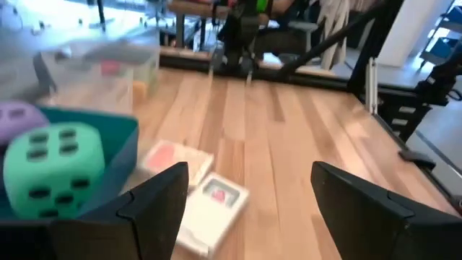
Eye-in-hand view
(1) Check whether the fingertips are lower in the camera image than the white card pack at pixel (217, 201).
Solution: No.
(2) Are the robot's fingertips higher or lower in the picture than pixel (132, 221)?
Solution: Higher.
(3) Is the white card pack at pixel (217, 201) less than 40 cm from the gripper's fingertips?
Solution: Yes.
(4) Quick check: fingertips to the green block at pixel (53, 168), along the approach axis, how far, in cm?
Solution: 9 cm.
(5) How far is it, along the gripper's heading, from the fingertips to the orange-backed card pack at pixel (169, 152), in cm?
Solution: 22 cm.
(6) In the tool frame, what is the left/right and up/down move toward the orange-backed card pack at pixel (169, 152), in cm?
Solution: Left by 10 cm, then down by 9 cm.
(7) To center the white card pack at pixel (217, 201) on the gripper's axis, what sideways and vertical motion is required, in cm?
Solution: Left by 3 cm, then down by 12 cm.
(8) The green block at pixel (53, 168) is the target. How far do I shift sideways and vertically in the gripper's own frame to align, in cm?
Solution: Left by 18 cm, then down by 5 cm.
